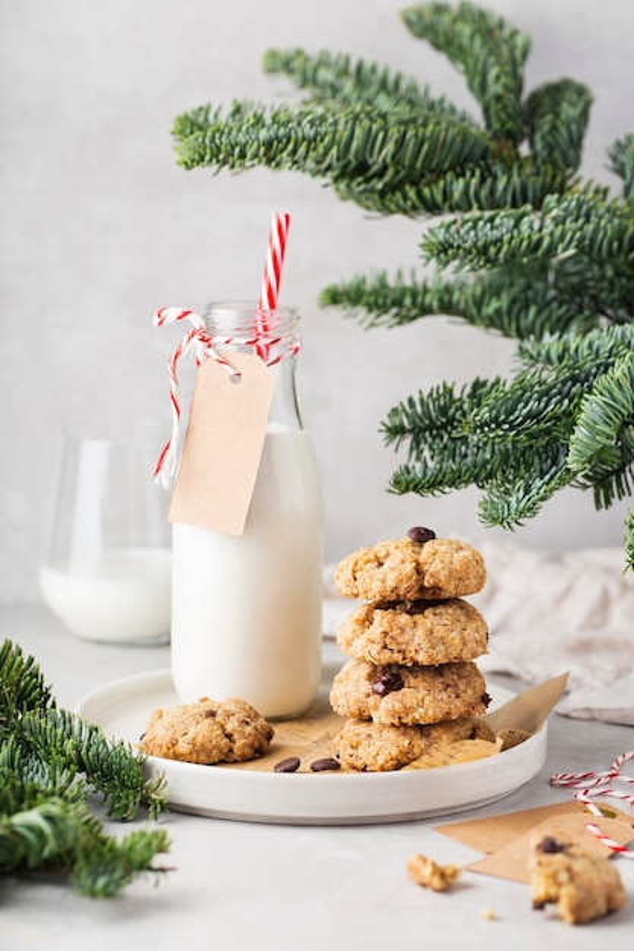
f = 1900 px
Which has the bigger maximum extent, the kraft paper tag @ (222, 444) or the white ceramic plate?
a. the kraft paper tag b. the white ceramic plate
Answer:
b
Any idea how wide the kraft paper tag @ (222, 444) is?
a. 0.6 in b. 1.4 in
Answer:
b
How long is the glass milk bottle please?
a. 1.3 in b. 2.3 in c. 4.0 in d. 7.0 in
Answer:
d
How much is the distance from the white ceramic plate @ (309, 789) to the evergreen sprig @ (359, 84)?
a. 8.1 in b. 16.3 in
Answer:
b
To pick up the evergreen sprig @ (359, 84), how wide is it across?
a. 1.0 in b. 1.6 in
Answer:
a
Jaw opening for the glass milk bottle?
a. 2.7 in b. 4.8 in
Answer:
a
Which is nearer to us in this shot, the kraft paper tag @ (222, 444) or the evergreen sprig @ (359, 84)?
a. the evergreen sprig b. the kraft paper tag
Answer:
b
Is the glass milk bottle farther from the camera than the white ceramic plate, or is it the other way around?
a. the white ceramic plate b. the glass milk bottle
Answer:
b
